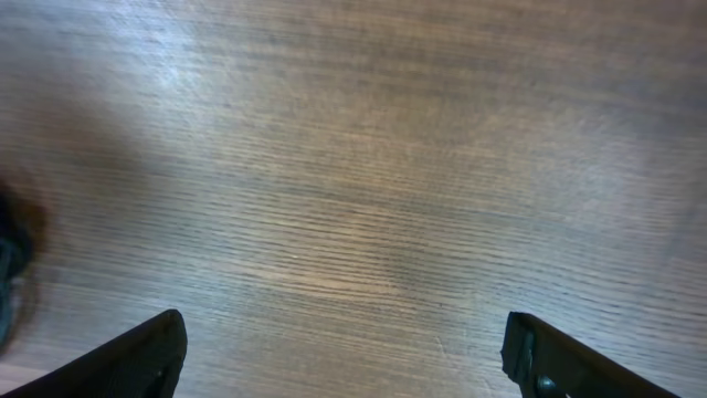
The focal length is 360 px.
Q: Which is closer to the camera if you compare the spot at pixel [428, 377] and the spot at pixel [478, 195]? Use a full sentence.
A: Of the spot at pixel [478, 195] and the spot at pixel [428, 377], the one nearer the lens is the spot at pixel [478, 195].
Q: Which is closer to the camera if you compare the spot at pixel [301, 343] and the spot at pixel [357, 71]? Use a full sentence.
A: Of the spot at pixel [357, 71] and the spot at pixel [301, 343], the one nearer the lens is the spot at pixel [357, 71].
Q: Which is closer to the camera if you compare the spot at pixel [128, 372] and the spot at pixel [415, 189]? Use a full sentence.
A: Of the spot at pixel [415, 189] and the spot at pixel [128, 372], the one nearer the lens is the spot at pixel [128, 372].
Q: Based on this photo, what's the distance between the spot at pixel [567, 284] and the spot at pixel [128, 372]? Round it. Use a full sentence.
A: The spot at pixel [567, 284] and the spot at pixel [128, 372] are 17 cm apart.
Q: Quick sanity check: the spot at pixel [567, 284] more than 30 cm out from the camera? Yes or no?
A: no
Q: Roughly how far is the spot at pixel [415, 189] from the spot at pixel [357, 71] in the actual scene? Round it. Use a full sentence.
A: The distance of the spot at pixel [415, 189] from the spot at pixel [357, 71] is about 6 cm.
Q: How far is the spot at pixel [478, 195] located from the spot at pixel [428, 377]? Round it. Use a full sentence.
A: The segment joining the spot at pixel [478, 195] and the spot at pixel [428, 377] has a length of 10 cm.
